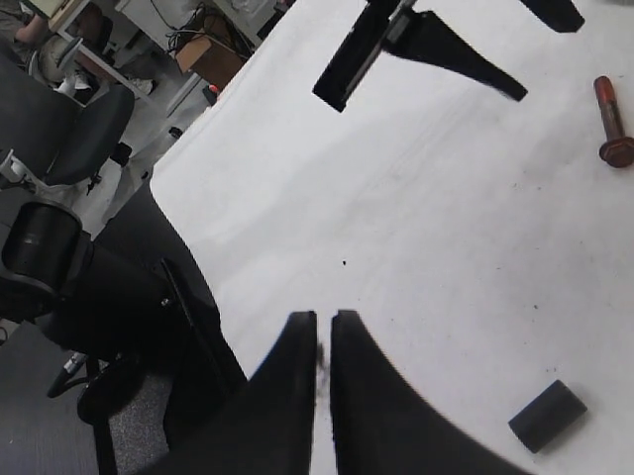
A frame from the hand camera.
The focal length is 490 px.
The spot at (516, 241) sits 30 centimetres from the camera.
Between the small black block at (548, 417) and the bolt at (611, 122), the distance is 18 centimetres.
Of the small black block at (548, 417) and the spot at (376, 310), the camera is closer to the small black block at (548, 417).
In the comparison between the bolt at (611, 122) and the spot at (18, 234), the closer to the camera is the bolt at (611, 122).
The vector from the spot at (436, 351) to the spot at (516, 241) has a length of 8 centimetres.
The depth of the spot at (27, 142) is 239 centimetres.
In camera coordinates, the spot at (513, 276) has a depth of 29 centimetres.
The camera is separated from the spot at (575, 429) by 24 centimetres.
